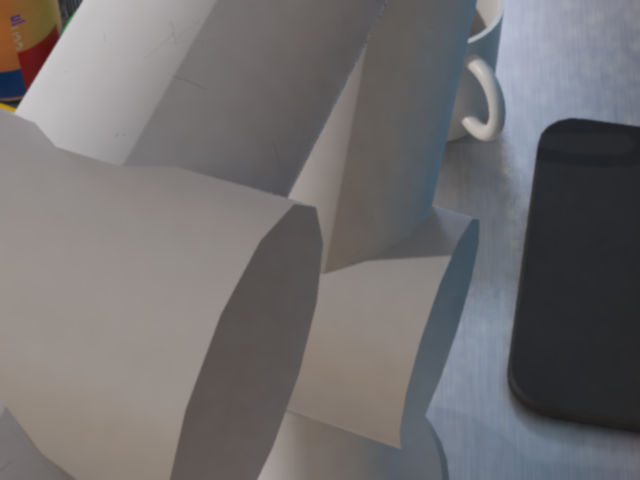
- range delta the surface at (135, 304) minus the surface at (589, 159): -0.571 m
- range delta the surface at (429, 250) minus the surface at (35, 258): 0.226 m
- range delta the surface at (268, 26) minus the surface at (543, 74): -0.574 m
